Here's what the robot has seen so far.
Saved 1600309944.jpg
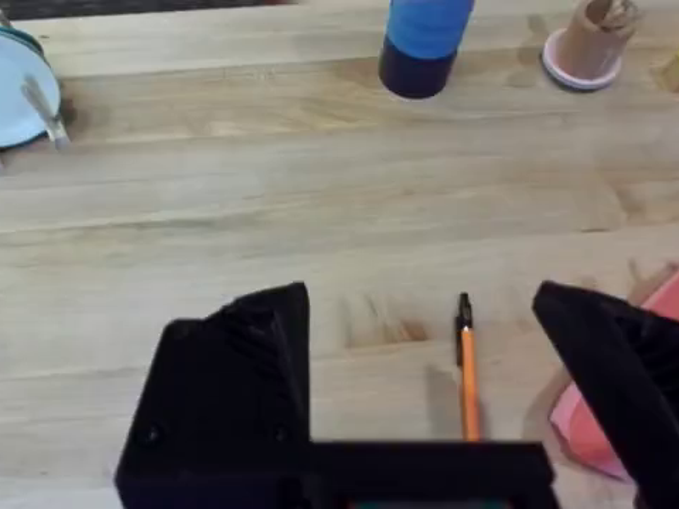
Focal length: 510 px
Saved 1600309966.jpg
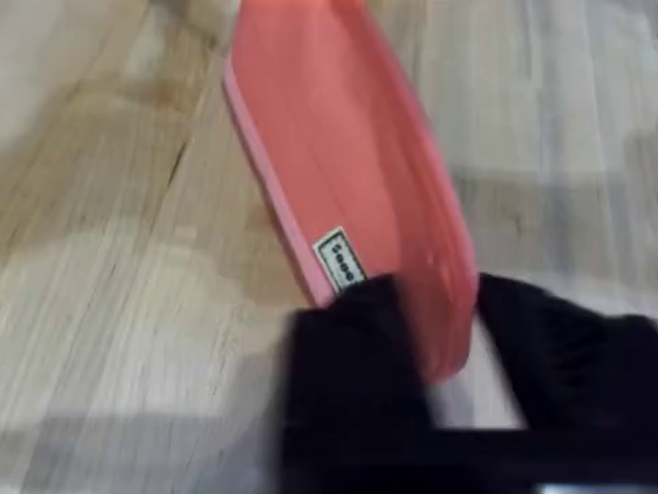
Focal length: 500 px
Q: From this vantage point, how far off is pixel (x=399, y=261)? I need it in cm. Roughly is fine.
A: 21 cm
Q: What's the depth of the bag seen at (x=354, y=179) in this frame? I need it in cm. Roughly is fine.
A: 22 cm
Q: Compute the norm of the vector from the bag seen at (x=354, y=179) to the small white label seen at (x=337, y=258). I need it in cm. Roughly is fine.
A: 4 cm
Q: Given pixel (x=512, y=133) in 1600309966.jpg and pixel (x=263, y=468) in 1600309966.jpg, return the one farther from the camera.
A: pixel (x=512, y=133) in 1600309966.jpg
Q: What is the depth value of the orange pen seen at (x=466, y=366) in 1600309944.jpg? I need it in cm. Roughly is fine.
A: 43 cm
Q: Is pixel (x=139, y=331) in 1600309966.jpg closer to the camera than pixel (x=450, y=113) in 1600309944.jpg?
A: yep
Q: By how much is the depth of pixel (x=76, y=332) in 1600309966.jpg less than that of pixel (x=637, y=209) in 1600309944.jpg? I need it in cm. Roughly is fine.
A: 29 cm
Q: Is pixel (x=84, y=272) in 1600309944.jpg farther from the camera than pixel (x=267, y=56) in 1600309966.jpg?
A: yep
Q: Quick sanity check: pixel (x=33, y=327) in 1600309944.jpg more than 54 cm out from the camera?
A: nope
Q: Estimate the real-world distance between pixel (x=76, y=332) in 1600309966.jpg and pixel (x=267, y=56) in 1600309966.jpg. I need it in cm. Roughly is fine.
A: 16 cm
